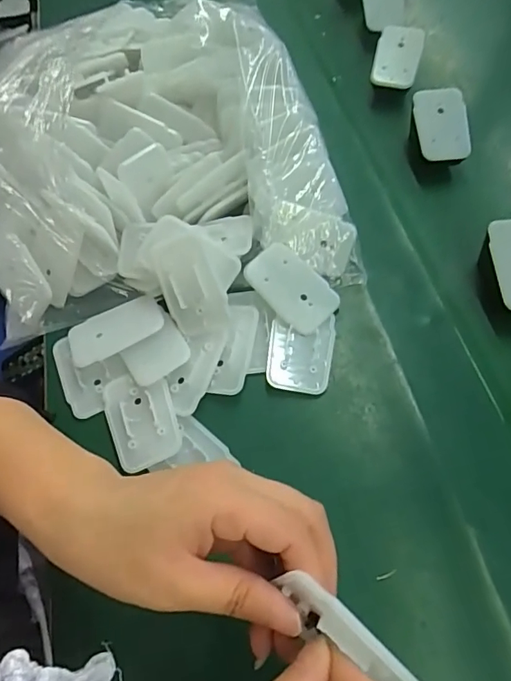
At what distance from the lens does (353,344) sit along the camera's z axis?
345mm

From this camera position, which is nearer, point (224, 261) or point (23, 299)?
point (224, 261)

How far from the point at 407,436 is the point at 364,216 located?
0.649ft

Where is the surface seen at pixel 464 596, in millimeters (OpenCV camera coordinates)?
(114, 139, 263)

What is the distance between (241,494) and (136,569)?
5.1cm

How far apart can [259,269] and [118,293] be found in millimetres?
110

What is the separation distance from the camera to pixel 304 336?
347mm

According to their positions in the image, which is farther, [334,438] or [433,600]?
[334,438]

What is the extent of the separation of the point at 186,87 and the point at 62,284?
0.186 meters

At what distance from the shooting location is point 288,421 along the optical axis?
32.4cm

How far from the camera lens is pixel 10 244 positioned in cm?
37.5

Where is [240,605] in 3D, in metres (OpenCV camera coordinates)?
(-0.006, 0.109, 0.199)

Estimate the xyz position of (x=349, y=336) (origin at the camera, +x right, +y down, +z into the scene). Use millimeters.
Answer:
(67, -3, 349)

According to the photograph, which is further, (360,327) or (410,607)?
(360,327)

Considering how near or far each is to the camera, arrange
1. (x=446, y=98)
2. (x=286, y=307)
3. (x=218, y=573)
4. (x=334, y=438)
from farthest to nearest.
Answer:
(x=446, y=98)
(x=286, y=307)
(x=334, y=438)
(x=218, y=573)

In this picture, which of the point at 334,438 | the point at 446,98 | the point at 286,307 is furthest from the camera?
the point at 446,98

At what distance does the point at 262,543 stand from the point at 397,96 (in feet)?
1.419

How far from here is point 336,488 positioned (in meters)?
0.303

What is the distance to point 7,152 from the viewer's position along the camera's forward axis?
382mm

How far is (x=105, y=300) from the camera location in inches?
14.57

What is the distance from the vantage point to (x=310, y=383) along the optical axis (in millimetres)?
329

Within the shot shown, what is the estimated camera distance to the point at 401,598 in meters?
0.269
